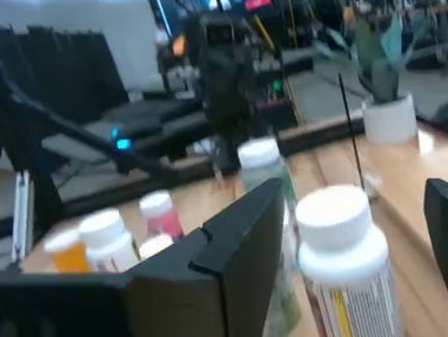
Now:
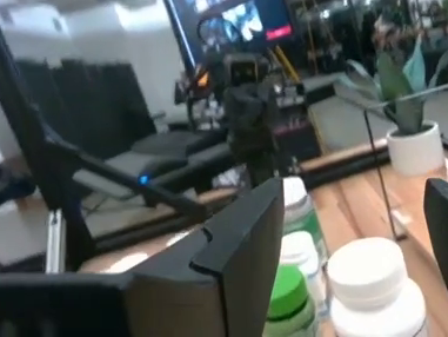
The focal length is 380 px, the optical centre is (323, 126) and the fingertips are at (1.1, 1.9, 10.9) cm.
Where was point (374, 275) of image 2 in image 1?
[339, 217]
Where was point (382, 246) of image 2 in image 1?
[347, 193]
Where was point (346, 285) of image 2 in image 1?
[311, 227]
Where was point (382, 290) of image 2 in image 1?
[347, 232]
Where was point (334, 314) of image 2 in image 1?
[300, 256]
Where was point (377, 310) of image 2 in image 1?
[341, 251]
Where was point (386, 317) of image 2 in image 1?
[350, 257]
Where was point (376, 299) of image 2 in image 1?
[341, 240]
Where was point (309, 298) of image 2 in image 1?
[282, 253]
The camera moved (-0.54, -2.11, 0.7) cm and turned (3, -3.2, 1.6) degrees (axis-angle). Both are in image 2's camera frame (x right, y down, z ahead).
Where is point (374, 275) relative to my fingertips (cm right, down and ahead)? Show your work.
Match in image 1: (339, 217)
Lens distortion: small
With the camera's turn undone = (339, 217) rotated by (-3, 3.2, -1.6) degrees = (364, 238)
Shift in y = 238 − 275 = -37 px
Pixels from centre = 238 − 126 = 112 px
Depth = (focal length × move down − pixels from centre × move ahead) ÷ shift = (380 × (-2.11) − 112 × 0.7) ÷ (-37) = (-801.8 − 78.4) ÷ (-37) = -880.2 ÷ (-37) = 23.8 cm
Right of the camera = (x − centre x) × depth ÷ focal length = (374 − 323) × 23.8 ÷ 380 = 3.2 cm
Down from the camera = (y − centre y) × depth ÷ focal length = (275 − 126) × 23.8 ÷ 380 = 9.3 cm
Offset = (right, down, depth) − fingertips = (3.2, 9.3, 23.8) − (1.1, 1.9, 10.9) = (2.1, 7.4, 12.9) cm
Would the fingertips close on that exact spot? no
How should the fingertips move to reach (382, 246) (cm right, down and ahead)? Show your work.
Match in image 1: (347, 193)
Lens distortion: small
With the camera's turn undone = (347, 193) rotated by (-3, 3.2, -1.6) degrees = (371, 213)
Shift in y = 213 − 246 = -33 px
Pixels from centre = 213 − 126 = 87 px
Depth = (focal length × move down − pixels from centre × move ahead) ÷ shift = (380 × (-2.11) − 87 × 0.7) ÷ (-33) = (-801.8 − 60.9) ÷ (-33) = -862.7 ÷ (-33) = 26.1 cm
Right of the camera = (x − centre x) × depth ÷ focal length = (382 − 323) × 26.1 ÷ 380 = 4.1 cm
Down from the camera = (y − centre y) × depth ÷ focal length = (246 − 126) × 26.1 ÷ 380 = 8.2 cm
Offset = (right, down, depth) − fingertips = (4.1, 8.2, 26.1) − (1.1, 1.9, 10.9) = (3.0, 6.3, 15.2) cm
Would the fingertips close on that exact spot? no
